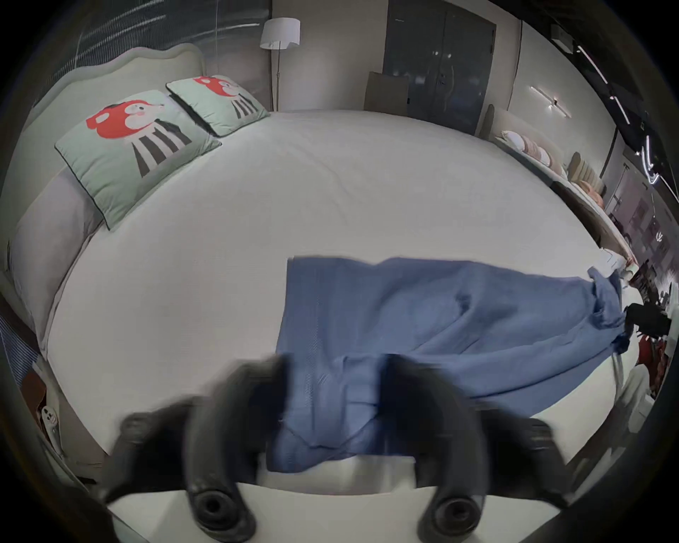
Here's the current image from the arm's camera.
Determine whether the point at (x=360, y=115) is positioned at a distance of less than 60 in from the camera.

Yes.

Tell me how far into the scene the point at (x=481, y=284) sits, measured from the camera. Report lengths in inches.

6.9 in.

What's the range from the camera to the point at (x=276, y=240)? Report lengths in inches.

8.2 in.

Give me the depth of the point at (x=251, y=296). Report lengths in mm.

166 mm.

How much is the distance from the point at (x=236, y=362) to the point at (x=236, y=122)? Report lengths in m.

0.882 m.

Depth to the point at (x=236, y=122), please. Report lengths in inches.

23.4 in.

